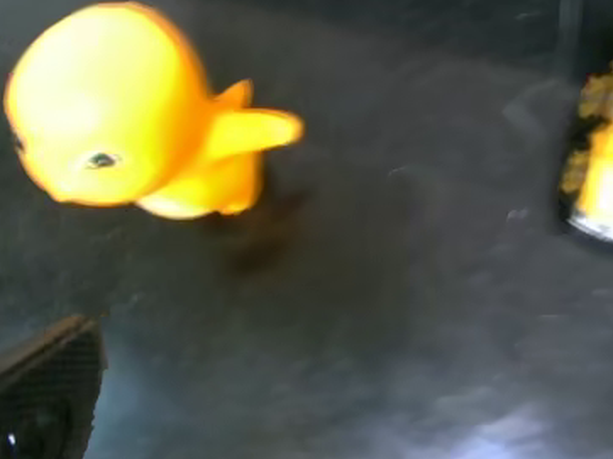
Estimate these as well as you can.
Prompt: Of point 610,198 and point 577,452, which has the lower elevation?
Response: point 577,452

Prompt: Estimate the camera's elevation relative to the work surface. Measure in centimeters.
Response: about 28.0 centimetres

